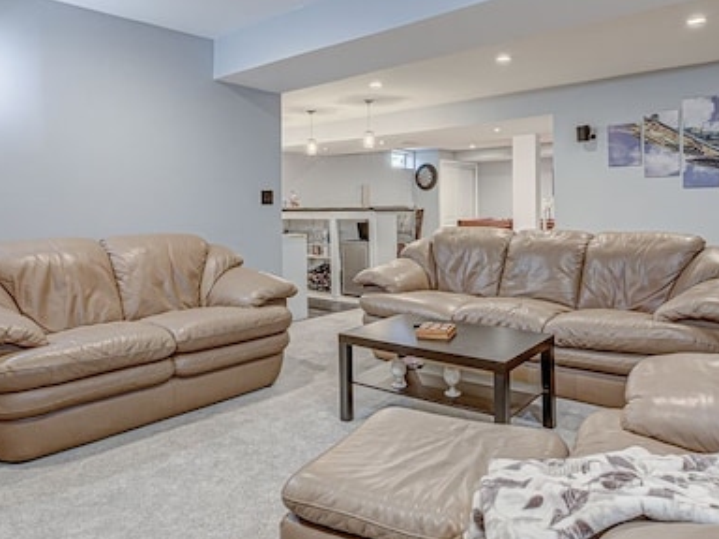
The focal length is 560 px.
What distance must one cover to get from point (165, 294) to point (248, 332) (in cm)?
78

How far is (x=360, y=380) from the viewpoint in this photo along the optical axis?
3.31 metres

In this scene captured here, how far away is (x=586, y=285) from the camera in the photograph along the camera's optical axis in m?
3.79

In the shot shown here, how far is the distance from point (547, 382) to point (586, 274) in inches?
52.8

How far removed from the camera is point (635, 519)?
948 millimetres

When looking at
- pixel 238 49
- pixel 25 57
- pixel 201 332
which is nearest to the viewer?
pixel 201 332

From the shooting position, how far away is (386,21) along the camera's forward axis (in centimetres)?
326

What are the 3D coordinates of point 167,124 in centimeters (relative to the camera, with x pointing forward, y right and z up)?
(428, -147, 112)

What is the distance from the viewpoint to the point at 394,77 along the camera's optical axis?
17.9 feet

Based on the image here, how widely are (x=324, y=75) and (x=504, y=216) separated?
23.9 ft

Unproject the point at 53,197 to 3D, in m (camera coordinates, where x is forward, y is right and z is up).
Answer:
(3.78, -2.03, 0.49)

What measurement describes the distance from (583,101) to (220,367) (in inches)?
186

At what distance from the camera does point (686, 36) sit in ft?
13.5

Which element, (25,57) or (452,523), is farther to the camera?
(25,57)

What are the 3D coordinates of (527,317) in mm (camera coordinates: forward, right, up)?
(3297, 981, -270)

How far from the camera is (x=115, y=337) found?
2.76m

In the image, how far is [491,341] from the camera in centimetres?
274

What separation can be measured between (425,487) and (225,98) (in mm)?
4016

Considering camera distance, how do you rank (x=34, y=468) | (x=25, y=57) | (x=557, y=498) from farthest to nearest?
(x=25, y=57)
(x=34, y=468)
(x=557, y=498)

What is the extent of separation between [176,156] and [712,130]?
4.72 meters

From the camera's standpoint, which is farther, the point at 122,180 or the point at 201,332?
the point at 122,180

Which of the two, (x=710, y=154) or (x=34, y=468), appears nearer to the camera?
(x=34, y=468)

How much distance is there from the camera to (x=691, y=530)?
0.84 m
